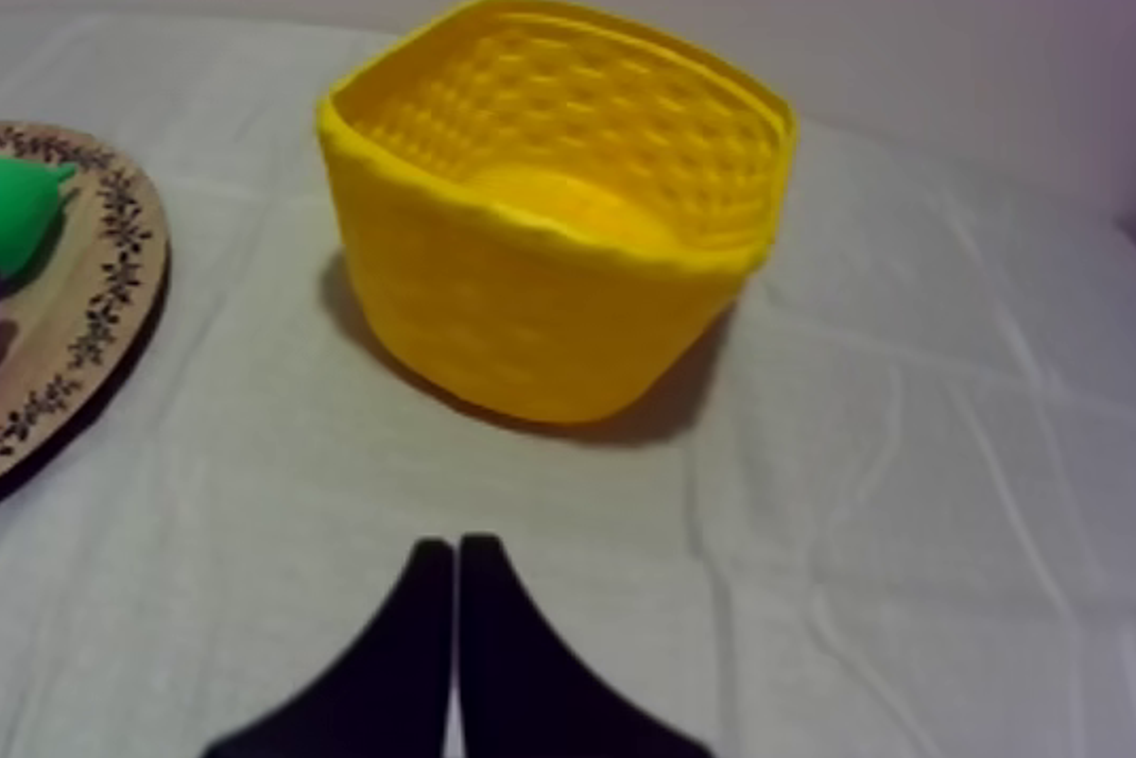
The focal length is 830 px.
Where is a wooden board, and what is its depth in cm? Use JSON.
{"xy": [71, 319], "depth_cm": 33.2}
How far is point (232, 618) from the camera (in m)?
0.265
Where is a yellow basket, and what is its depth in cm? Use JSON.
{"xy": [557, 151], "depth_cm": 46.9}
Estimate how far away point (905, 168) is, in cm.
60.4
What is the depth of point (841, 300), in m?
0.454
